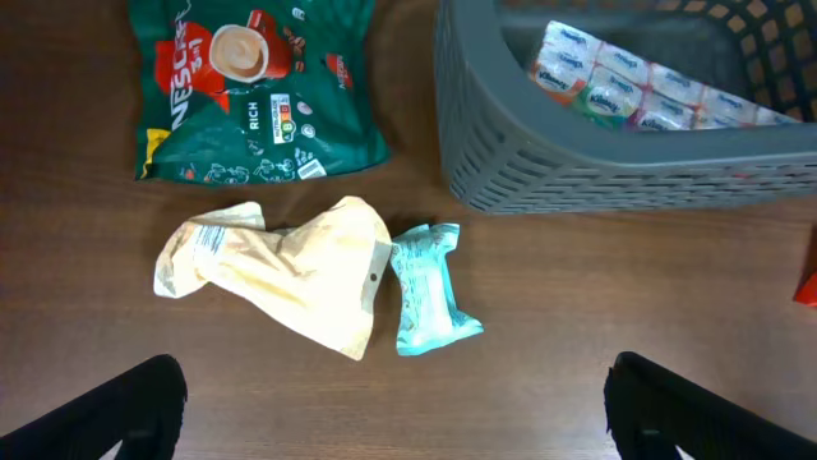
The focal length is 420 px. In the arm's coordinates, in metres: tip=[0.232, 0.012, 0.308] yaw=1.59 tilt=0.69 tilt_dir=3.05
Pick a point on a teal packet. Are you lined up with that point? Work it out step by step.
Teal packet: at (435, 325)
Where the gripper would land, going straight down: (377, 338)
Gap right in the picture ≈ 0.052 m
Gap up in the picture ≈ 0.014 m
Picture right, in the arm's axes = (cos(yaw), sin(yaw)) = (cos(1.59), sin(1.59)) = (-0.019, 1.000)
Picture up, in the arm's axes = (-sin(yaw), cos(yaw)) = (-1.000, -0.019)
Move = gap right · picture right + gap up · picture up = 0.052 · (-0.019, 1.000) + 0.014 · (-1.000, -0.019) = (-0.015, 0.052) m
New position = tip + move = (0.232, 0.012) + (-0.015, 0.052) = (0.217, 0.064) m
Distance to move = √((-0.015)² + 0.052²) = 0.054 m
Lined up (within 0.02 m)? 0.054 ≥ 0.02, so no
